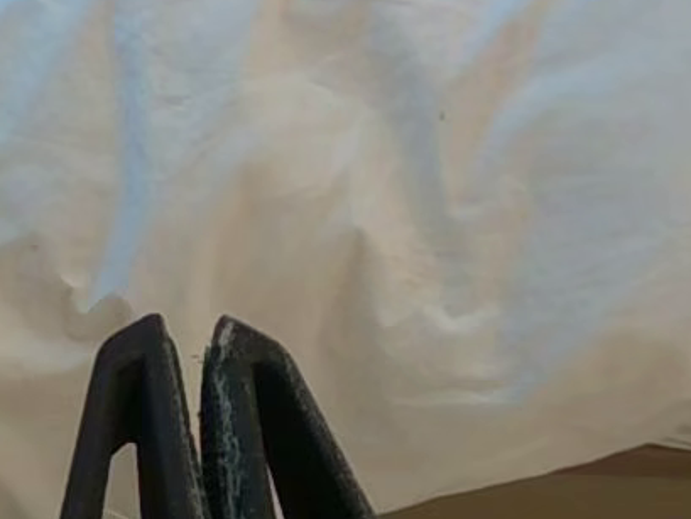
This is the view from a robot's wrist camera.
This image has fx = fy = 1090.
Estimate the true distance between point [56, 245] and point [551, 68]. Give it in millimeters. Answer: About 253 millimeters, straight-line.
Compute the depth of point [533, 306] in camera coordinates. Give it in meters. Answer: Close to 0.564 meters.
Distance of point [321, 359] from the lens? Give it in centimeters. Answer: Somewhere near 56.8 centimeters.
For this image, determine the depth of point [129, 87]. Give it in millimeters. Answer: I'd estimate 543 millimeters.
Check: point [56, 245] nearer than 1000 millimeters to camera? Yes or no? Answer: yes
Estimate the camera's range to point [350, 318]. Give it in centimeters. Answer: Looks like 56.3 centimeters.
